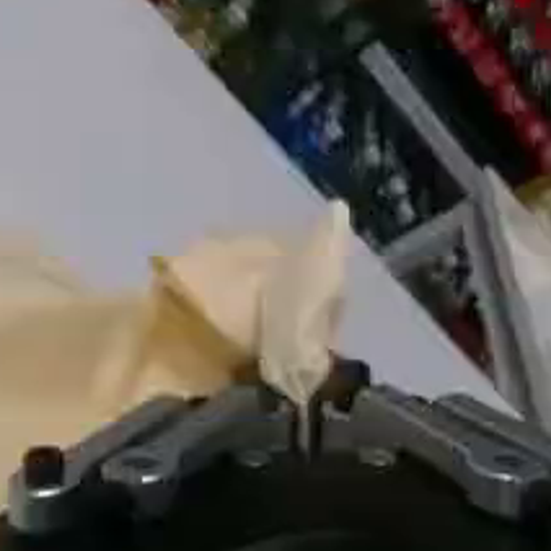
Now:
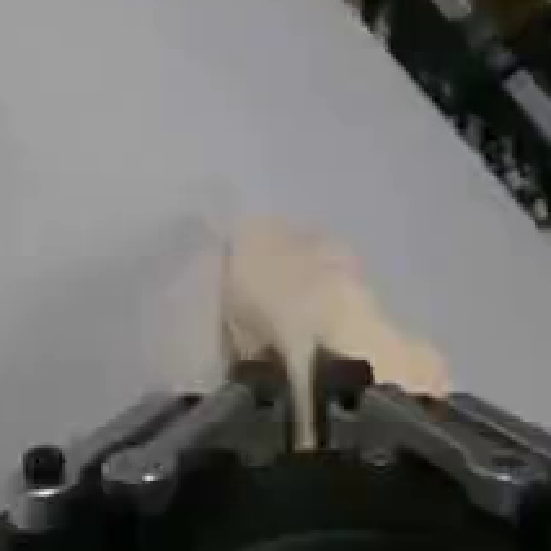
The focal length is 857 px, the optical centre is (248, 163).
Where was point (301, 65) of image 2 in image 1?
[16, 14]
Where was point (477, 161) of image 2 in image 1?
[249, 123]
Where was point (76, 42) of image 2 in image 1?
out of view
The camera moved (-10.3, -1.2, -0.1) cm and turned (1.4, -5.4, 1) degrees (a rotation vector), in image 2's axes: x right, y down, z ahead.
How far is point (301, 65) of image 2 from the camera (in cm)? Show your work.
Same point in image 1: (16, 14)
Lens distortion: small
Without the rotation = (16, 14) rotated by (-1.4, 5.4, -1) degrees = (99, 42)
Parallax in x = 99 − 301 = -202 px
Pixels from centre = 99 − 248 = -149 px
Depth = (focal length × move right − pixels from centre × move ahead) ÷ parallax = (857 × (-10.3) − (-149) × (-0.1)) ÷ (-202) = (-8827.1 − 14.9) ÷ (-202) = -8842 ÷ (-202) = 43.8 cm
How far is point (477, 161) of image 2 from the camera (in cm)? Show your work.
Same point in image 1: (249, 123)
Lens distortion: small
Without the rotation = (249, 123) rotated by (-1.4, 5.4, -1) degrees = (329, 143)
Parallax in x = 329 − 477 = -148 px
Pixels from centre = 329 − 248 = 81 px
Depth = (focal length × move right − pixels from centre × move ahead) ÷ parallax = (857 × (-10.3) − 81 × (-0.1)) ÷ (-148) = (-8827.1 − (-8.1)) ÷ (-148) = -8819 ÷ (-148) = 59.6 cm
